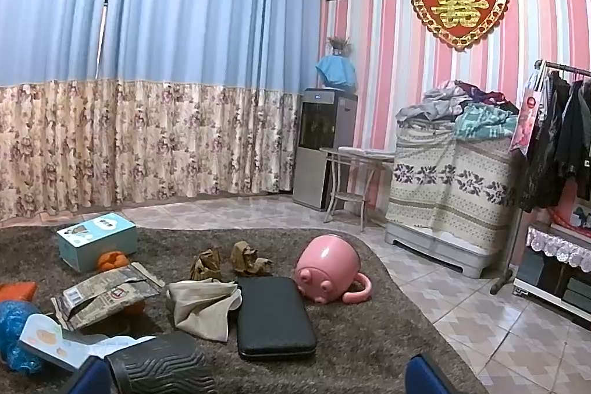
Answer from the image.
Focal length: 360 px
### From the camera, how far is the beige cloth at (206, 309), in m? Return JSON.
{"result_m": 0.395}

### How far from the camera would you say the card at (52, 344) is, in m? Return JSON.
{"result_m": 0.291}

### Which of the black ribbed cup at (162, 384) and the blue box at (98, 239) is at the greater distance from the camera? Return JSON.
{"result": "blue box"}

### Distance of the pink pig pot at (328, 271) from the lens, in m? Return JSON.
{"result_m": 0.448}

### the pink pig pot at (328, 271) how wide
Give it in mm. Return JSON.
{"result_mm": 90}

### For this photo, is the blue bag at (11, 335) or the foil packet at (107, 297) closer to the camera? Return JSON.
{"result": "blue bag"}

